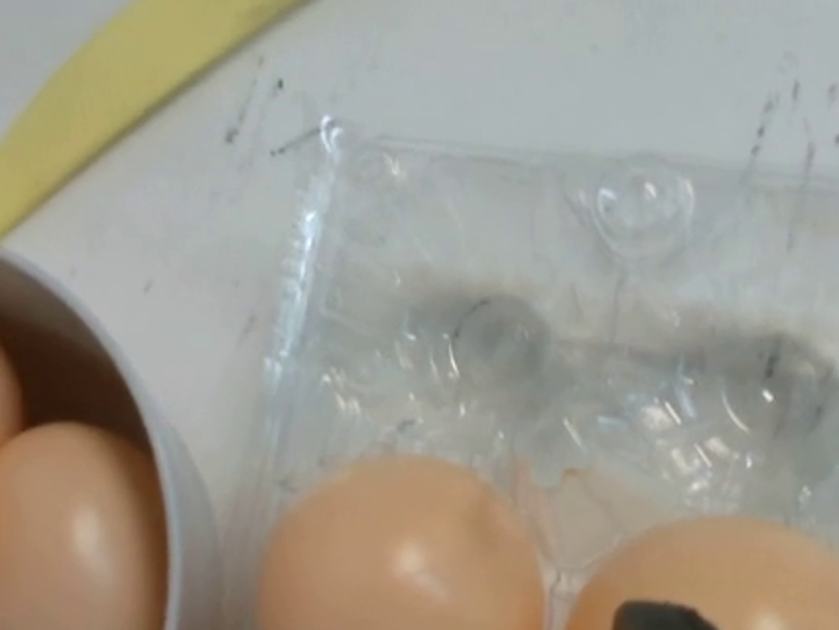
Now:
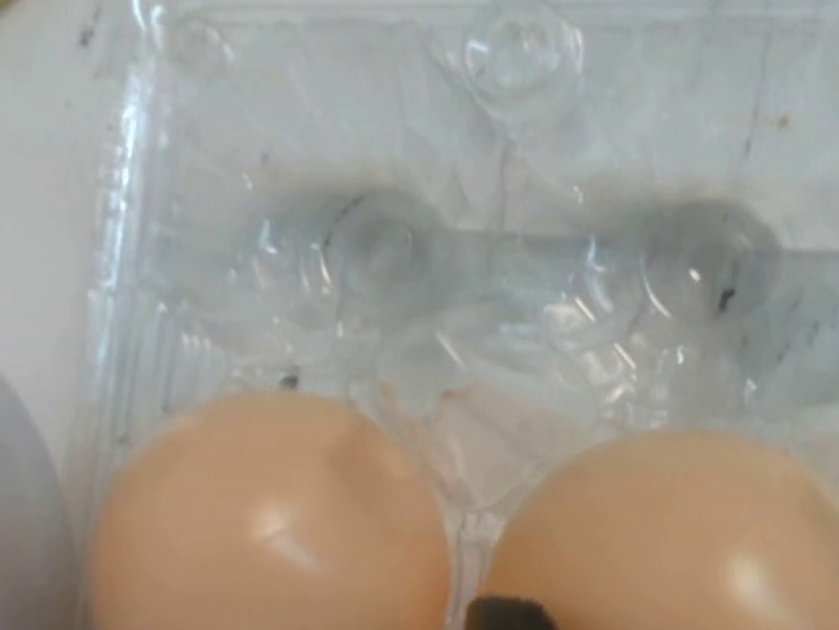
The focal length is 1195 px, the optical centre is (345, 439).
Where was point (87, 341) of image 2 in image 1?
[252, 398]
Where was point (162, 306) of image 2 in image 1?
[325, 376]
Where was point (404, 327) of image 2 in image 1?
[521, 413]
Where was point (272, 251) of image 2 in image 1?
[412, 338]
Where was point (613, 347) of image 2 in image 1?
[694, 447]
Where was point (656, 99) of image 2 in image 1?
[747, 249]
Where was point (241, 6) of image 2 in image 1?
[406, 137]
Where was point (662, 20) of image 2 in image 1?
[757, 185]
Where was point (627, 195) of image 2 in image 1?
[716, 324]
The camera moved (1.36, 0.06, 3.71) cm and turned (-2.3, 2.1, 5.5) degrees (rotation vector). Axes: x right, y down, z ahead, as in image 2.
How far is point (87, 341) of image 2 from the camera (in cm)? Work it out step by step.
In image 1: (252, 398)
Lens distortion: small
With the camera's turn undone = (252, 398) rotated by (2.3, -2.1, -5.5) degrees = (202, 361)
Shift in x = 202 - 87 = 115 px
Pixels from centre = 202 - 345 = -143 px
Depth = (focal length · move right - pixels from centre · move ahead) / shift = (1195 · 1.36 - (-143) · 3.71) / 115 = (1625.2 - (-530.53)) / 115 = 2155.73 / 115 = 18.7 cm
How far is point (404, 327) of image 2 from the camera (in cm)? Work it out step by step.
In image 1: (521, 413)
Lens distortion: small
With the camera's turn undone = (521, 413) rotated by (2.3, -2.1, -5.5) degrees = (471, 351)
Shift in x = 471 - 404 = 67 px
Pixels from centre = 471 - 345 = 126 px
Depth = (focal length · move right - pixels from centre · move ahead) / shift = (1195 · 1.36 - 126 · 3.71) / 67 = (1625.2 - 467.46) / 67 = 1157.74 / 67 = 17.3 cm
